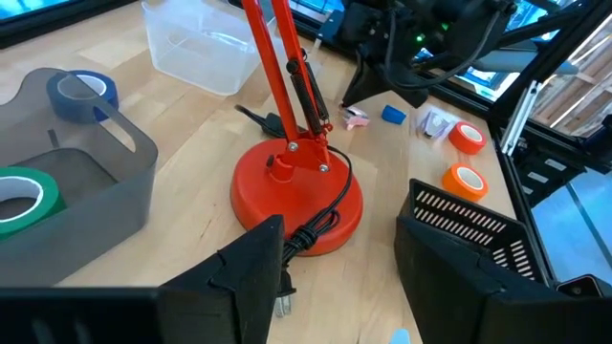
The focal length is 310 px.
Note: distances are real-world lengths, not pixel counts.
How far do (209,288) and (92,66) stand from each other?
0.45 m

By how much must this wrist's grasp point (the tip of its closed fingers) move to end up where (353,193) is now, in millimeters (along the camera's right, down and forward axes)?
(41, 2, 242)

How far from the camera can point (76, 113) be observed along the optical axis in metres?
0.27

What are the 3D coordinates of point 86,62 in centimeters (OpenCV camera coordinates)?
(-28.3, -14.3, 39.0)

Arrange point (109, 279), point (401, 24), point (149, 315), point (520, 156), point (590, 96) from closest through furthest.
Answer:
point (149, 315), point (109, 279), point (401, 24), point (520, 156), point (590, 96)

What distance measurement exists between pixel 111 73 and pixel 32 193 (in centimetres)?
21.1

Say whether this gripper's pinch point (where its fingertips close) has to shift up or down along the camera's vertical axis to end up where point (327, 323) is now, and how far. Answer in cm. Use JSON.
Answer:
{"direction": "down", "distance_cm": 11.1}

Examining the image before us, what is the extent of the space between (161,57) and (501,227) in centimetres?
48.6

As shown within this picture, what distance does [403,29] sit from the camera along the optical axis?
389mm

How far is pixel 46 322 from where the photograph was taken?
3.6 centimetres

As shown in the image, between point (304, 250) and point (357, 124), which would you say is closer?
point (304, 250)

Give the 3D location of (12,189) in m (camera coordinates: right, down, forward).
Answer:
(-0.230, 0.011, 0.238)

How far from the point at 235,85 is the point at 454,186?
34.4cm

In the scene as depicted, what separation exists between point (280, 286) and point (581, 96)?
4.09 meters

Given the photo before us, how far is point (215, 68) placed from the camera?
0.41 meters

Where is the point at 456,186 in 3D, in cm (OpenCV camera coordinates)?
(21.2, 1.7, 44.2)

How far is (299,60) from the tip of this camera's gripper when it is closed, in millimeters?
174

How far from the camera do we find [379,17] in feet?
1.26

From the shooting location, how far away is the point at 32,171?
9.52 inches

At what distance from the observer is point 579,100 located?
3.13 meters

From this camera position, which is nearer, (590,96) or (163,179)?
(163,179)

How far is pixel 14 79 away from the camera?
0.34 meters

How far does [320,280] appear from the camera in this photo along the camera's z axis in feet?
0.97

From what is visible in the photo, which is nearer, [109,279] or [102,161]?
[109,279]

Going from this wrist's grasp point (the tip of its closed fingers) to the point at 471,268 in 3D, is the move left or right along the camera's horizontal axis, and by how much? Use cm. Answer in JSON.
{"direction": "right", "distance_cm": 2.6}

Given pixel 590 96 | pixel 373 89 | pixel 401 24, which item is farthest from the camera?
pixel 590 96

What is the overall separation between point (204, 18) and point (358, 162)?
1.232 ft
